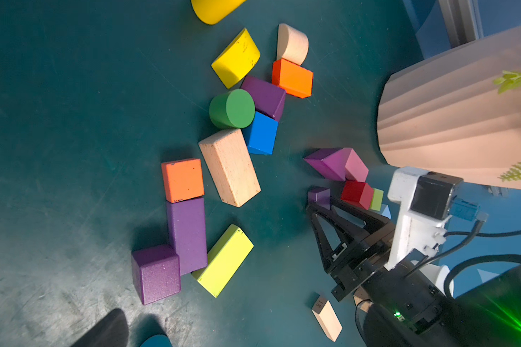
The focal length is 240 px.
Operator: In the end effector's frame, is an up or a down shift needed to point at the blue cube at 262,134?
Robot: Up
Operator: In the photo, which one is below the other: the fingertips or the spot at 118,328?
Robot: The spot at 118,328
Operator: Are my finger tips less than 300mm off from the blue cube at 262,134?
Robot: Yes
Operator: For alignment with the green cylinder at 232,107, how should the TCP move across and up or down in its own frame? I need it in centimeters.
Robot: 1.0cm left; 4.7cm up
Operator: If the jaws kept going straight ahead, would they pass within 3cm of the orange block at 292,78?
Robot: No
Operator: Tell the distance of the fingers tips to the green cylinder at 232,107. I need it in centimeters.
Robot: 14.5cm
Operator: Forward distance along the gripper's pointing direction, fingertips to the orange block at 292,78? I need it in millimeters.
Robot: 207mm
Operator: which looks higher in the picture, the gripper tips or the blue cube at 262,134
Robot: The blue cube at 262,134
